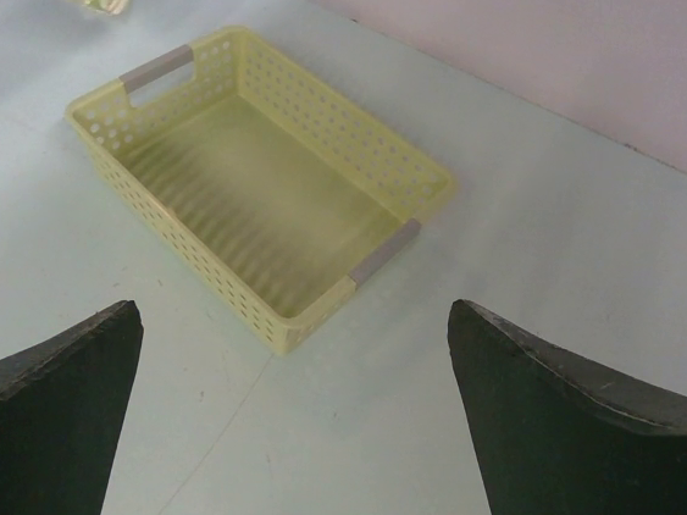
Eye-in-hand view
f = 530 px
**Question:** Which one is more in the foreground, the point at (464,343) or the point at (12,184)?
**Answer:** point at (464,343)

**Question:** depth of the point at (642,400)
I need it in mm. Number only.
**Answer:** 83

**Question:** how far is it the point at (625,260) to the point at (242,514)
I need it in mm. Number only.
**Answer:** 435

